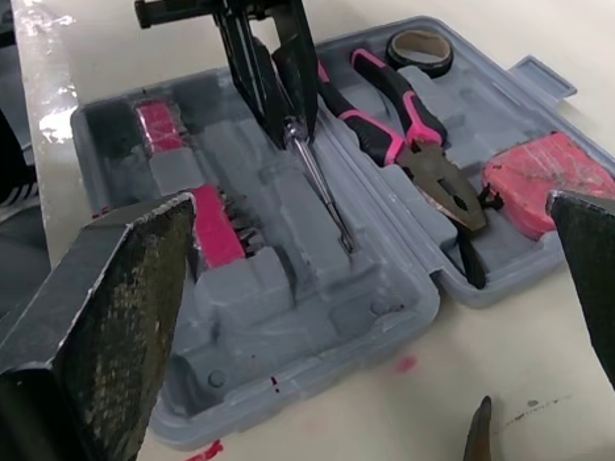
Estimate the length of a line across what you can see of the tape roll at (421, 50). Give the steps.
Real size ≈ 4.2 cm
Endpoints: (388, 42), (452, 59)
Size in the image = √((452 − 388)² + (59 − 42)²) = 66 px
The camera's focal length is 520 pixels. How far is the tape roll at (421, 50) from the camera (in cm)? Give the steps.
Distance = focal length × real size ÷ size in the image = 520 × 4.2 ÷ 66 = 33.1 cm
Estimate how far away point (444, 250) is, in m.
0.234
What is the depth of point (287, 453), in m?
0.181
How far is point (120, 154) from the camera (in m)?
0.275
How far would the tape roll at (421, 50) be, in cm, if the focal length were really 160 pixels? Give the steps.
Distance = focal length × real size ÷ size in the image = 160 × 4.2 ÷ 66 = 10.2 cm
